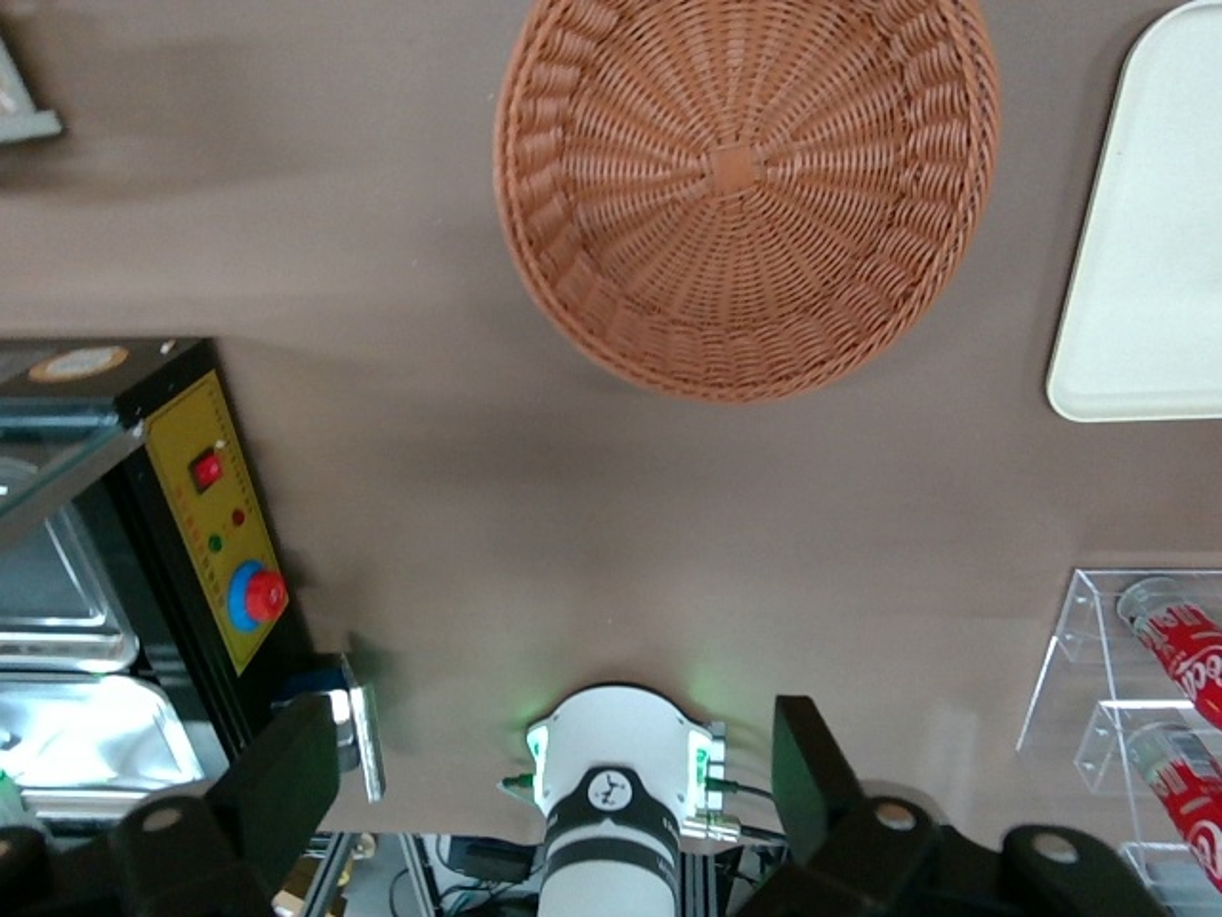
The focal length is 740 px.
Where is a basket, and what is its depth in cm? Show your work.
Position in the image: (745, 182)
Opposite edges: (499, 200), (984, 200)
Size in the image = 984 − 499 = 485 px
True size ≈ 28.9 cm
Depth = focal length × true size / size in the image = 740 × 28.9 / 485 = 44.1 cm
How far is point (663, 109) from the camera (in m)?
0.463
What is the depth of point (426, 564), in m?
0.670
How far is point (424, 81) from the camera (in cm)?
47.4
